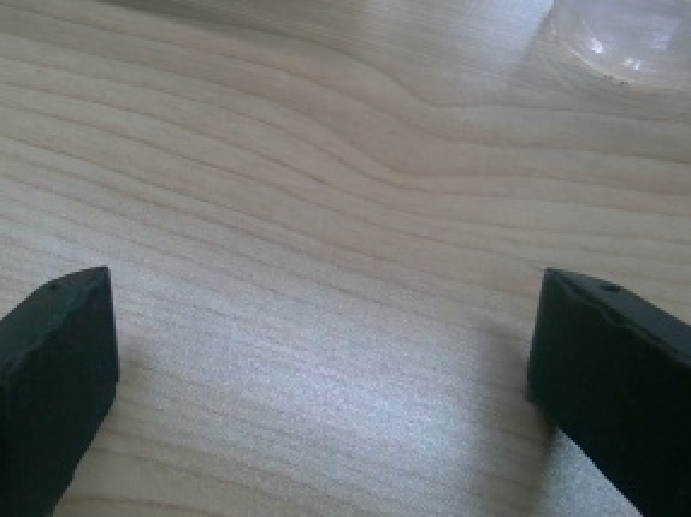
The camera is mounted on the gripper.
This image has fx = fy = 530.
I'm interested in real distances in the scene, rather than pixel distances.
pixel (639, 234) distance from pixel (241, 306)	9.2 cm.
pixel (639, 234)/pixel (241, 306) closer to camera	Pixel (241, 306).
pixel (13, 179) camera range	11.7 cm.
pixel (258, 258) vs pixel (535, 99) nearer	Pixel (258, 258).
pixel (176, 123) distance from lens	13.0 cm.
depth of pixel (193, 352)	10.2 cm.
